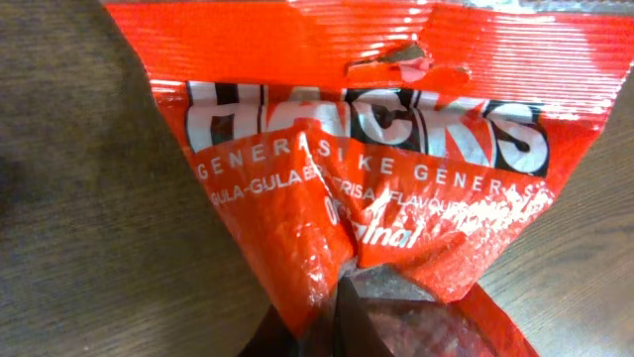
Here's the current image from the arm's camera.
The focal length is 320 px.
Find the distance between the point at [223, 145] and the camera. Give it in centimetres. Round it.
7
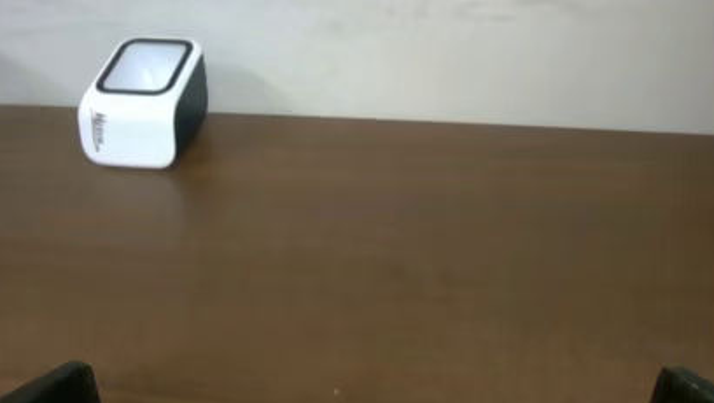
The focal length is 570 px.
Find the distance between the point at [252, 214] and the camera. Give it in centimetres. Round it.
46
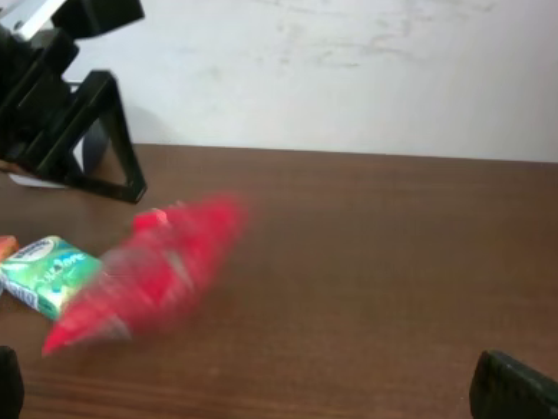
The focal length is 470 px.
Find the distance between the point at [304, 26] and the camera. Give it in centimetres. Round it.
56
